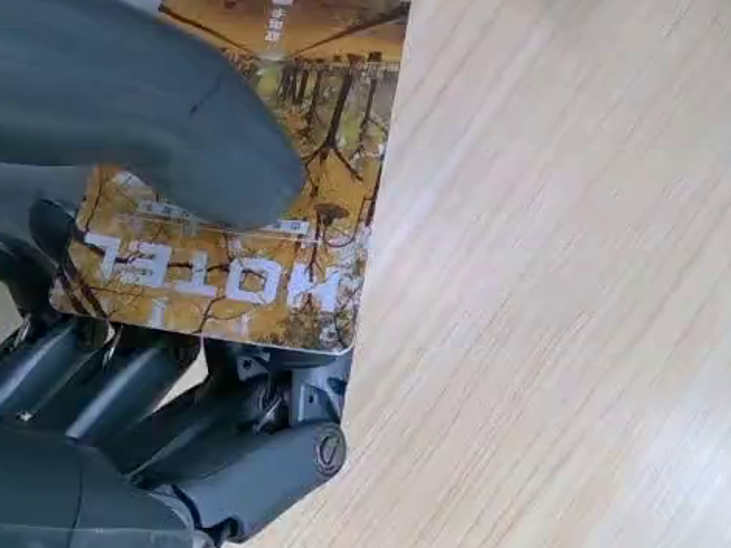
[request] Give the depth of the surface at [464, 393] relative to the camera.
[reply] 24.9 cm
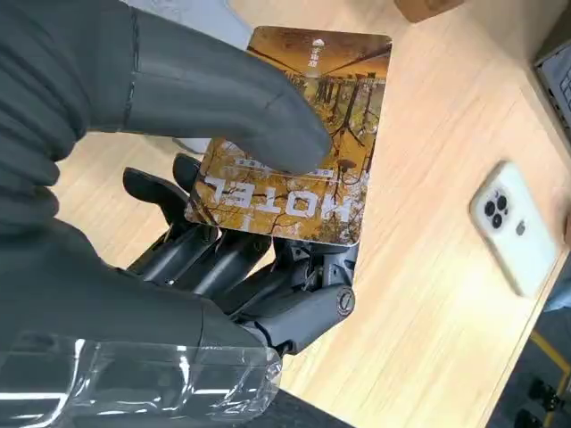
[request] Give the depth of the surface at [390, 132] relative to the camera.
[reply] 34.1 cm
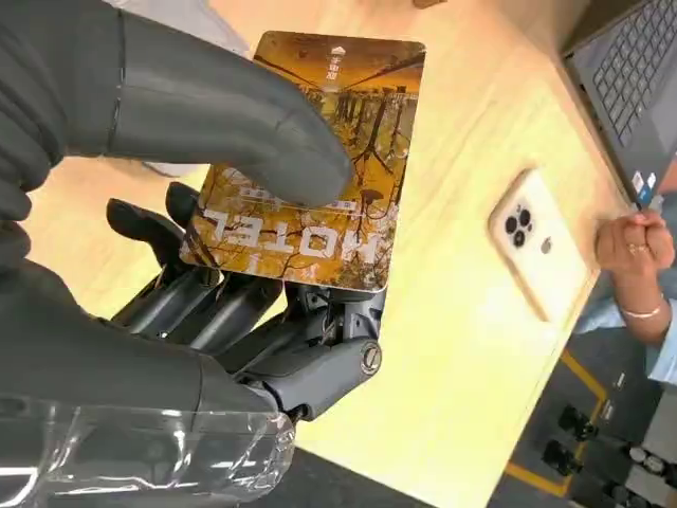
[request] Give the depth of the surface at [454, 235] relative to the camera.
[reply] 40.7 cm
